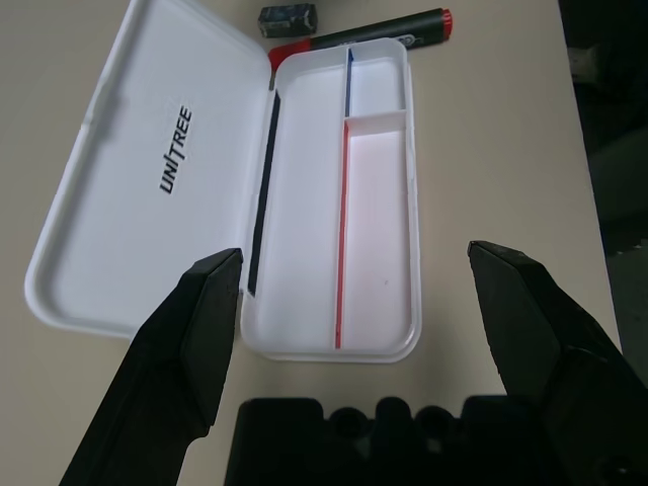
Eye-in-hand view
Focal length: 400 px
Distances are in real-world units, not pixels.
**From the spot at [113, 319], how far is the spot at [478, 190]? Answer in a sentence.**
They're about 18.8 centimeters apart.

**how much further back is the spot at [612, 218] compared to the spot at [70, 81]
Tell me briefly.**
7.7 centimeters, approximately.

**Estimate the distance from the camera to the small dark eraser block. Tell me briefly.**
29.0 centimeters.

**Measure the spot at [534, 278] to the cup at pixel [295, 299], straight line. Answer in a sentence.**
I can't find the cup in this picture.

